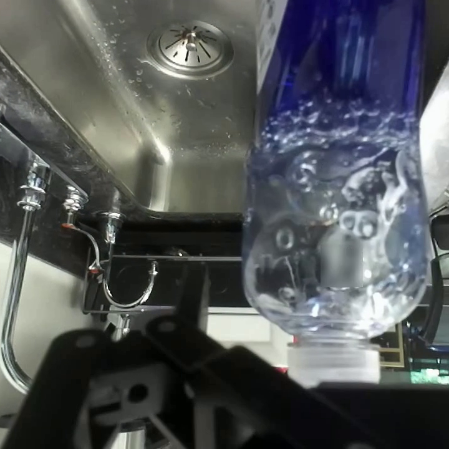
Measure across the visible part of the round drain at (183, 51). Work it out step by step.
Physical size: about 11.0 cm
Edge pixels: (153, 57), (230, 43)
Size in pixels = sqrt((230 - 153)^2 + (57 - 43)^2) = 78 px
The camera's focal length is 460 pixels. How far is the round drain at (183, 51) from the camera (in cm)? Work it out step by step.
Depth = focal length * physical size / size in pixels = 460 * 11.0 / 78 = 64.9 cm
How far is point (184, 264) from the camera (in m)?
0.814
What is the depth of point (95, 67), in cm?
60.4
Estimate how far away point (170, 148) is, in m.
0.855
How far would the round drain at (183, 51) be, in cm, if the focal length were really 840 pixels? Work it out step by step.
Depth = focal length * physical size / size in pixels = 840 * 11.0 / 78 = 118.5 cm
